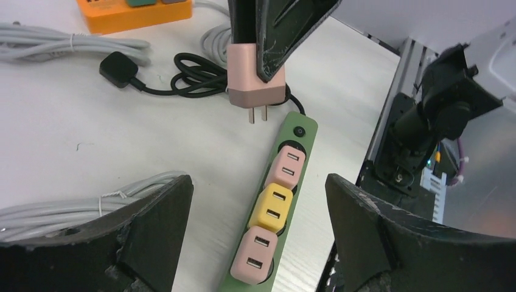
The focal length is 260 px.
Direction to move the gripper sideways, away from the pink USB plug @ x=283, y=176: left.
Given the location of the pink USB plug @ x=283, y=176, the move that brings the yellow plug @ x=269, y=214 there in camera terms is 1.4 cm to the right, 3.2 cm up and 2.0 cm forward.
